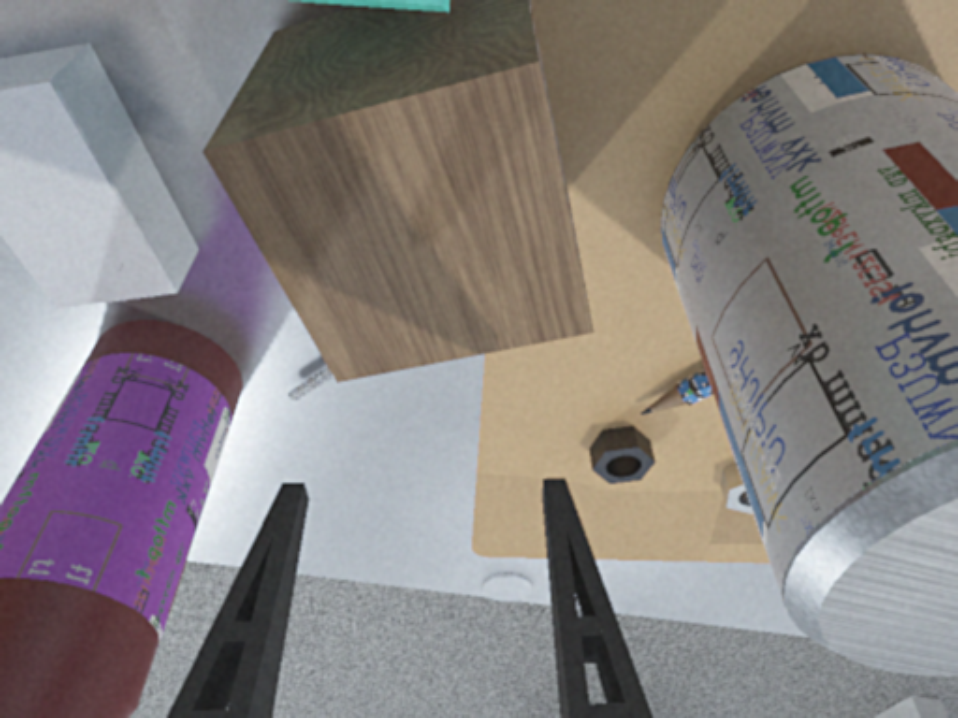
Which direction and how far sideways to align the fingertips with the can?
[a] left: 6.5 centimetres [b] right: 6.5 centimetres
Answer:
b
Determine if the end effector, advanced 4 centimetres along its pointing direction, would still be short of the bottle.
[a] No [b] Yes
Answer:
a
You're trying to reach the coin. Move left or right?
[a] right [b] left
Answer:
a
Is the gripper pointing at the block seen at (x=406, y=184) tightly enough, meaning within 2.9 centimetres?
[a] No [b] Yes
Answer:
a
